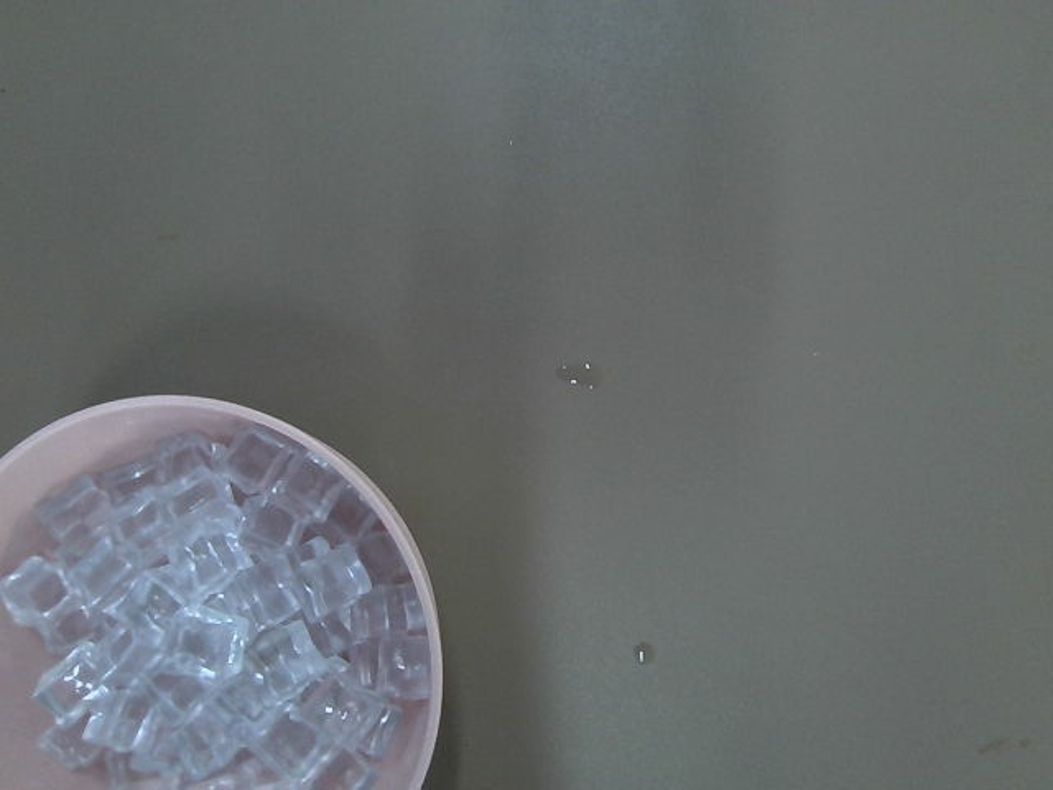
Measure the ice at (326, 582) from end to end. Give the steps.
Physical size ≈ 2.5 cm
Edges: (306, 592), (363, 566)
Size in the image = √((363 - 306)² + (592 - 566)²) = 63 px
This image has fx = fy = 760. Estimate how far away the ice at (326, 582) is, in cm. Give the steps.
Depth = focal length · physical size / size in the image = 760 · 2.5 / 63 = 30.2 cm
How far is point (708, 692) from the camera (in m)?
0.358
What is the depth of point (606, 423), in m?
0.363
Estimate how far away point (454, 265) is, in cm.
36.8
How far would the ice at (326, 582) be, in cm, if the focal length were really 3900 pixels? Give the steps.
Depth = focal length · physical size / size in the image = 3900 · 2.5 / 63 = 154.8 cm
